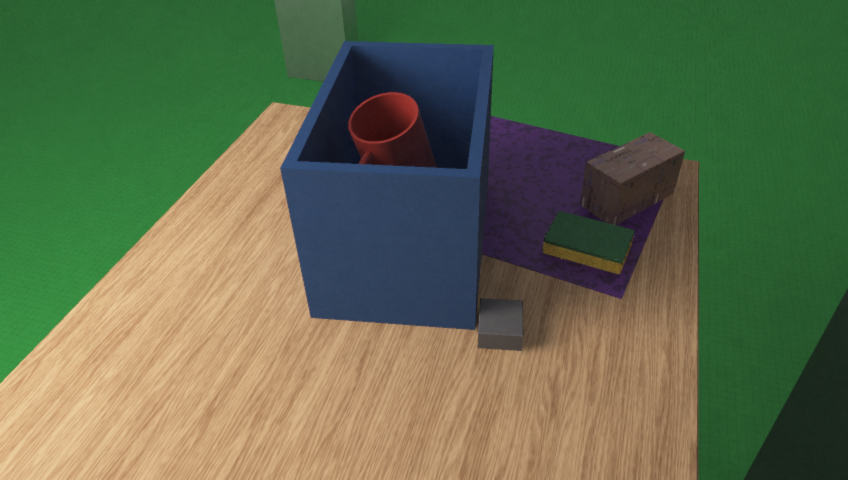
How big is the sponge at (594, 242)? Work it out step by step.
True size ≈ 10.5 cm
Endpoints: (548, 230), (628, 252)
Size in pixels = √((628 − 548)² + (252 − 230)²) = 83 px
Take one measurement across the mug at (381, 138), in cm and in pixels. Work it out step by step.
True size ≈ 7.9 cm
Endpoints: (356, 146), (423, 126)
Size in pixels = √((423 − 356)² + (146 − 126)²) = 70 px
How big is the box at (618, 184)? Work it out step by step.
True size ≈ 15.8 cm
Endpoints: (580, 203), (684, 153)
Size in pixels = √((684 − 580)² + (203 − 153)²) = 115 px
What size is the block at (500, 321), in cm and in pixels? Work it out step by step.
True size ≈ 6.0 cm
Endpoints: (499, 349), (502, 299)
Size in pixels = √((502 − 499)² + (349 − 299)²) = 50 px
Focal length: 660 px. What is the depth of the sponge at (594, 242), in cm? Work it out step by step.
Distance = focal length × true size ÷ size in pixels = 660 × 10.5 ÷ 83 = 83.5 cm
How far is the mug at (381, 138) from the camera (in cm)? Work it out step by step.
Distance = focal length × true size ÷ size in pixels = 660 × 7.9 ÷ 70 = 74.5 cm
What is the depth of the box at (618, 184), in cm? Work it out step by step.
Distance = focal length × true size ÷ size in pixels = 660 × 15.8 ÷ 115 = 90.7 cm
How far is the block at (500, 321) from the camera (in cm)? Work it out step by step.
Distance = focal length × true size ÷ size in pixels = 660 × 6.0 ÷ 50 = 79.2 cm
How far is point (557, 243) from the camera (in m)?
0.86
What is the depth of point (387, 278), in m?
0.75
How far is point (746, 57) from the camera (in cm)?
321.3
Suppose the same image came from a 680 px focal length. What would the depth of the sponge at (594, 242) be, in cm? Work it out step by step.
Distance = focal length × true size ÷ size in pixels = 680 × 10.5 ÷ 83 = 86.0 cm
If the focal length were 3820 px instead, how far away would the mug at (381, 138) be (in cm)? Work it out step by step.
Distance = focal length × true size ÷ size in pixels = 3820 × 7.9 ÷ 70 = 431.1 cm
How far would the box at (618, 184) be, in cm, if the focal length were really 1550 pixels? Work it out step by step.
Distance = focal length × true size ÷ size in pixels = 1550 × 15.8 ÷ 115 = 213.0 cm
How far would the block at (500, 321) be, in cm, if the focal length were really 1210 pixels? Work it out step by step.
Distance = focal length × true size ÷ size in pixels = 1210 × 6.0 ÷ 50 = 145.2 cm
